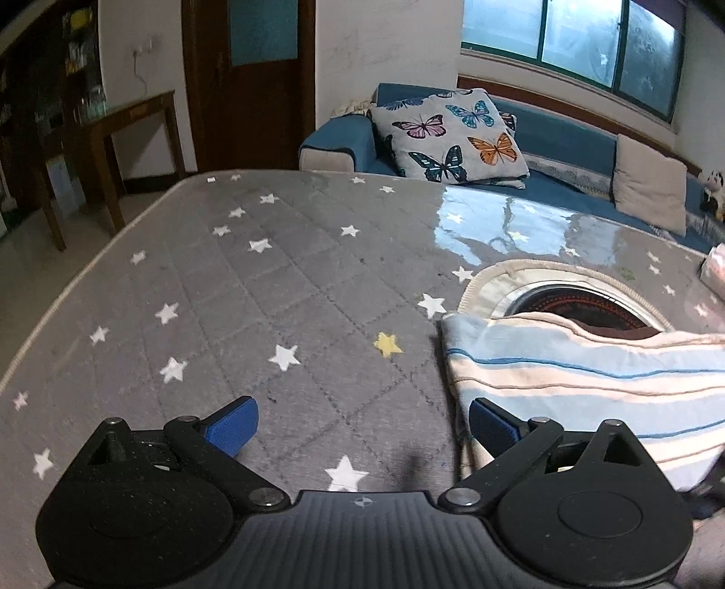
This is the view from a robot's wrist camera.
depth from camera for the spot at [195, 74]
Measure in mm.
1490 mm

What's nearer the camera in this picture, the spot at [263, 538] or the spot at [302, 282]?
the spot at [263, 538]

What is the true 3D distance from the spot at [195, 74] to the spot at [188, 188] (mm)?
1830 mm

what is distance of the spot at [580, 158] to the camera
Measure in mm.
1428 mm

If you measured from the camera, would the spot at [188, 188] or the spot at [252, 384] be closer?
the spot at [252, 384]

